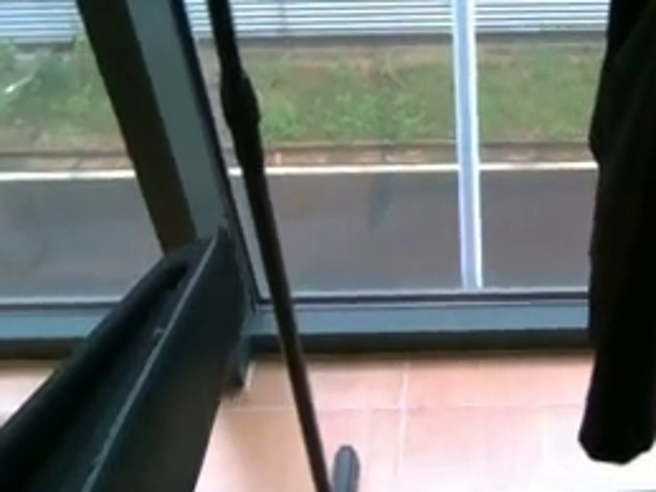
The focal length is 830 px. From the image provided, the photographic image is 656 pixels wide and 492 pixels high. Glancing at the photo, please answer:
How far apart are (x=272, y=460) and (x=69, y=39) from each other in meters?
0.78

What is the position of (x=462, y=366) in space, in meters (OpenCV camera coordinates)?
(0.265, 0.236, 1.596)

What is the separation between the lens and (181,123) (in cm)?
137.4

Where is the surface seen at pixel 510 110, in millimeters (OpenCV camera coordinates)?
(315, -234, 1401)

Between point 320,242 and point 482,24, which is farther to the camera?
point 320,242

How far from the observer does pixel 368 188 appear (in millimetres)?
1545

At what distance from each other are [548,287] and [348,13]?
678 millimetres

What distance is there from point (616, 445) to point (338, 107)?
0.92m

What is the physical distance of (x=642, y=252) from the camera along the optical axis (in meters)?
0.58

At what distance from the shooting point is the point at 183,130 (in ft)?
4.54

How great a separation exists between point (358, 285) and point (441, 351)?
21.9 centimetres

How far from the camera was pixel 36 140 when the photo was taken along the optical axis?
159.3cm

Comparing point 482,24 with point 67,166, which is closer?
point 482,24

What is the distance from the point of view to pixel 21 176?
1.65 metres

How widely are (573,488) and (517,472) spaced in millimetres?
101

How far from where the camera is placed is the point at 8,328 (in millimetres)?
1836

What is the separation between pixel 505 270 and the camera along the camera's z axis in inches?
64.03

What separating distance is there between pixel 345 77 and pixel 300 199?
271mm

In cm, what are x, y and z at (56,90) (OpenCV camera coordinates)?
(-44.1, -25.9, 151.2)

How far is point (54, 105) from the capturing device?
60.31 inches
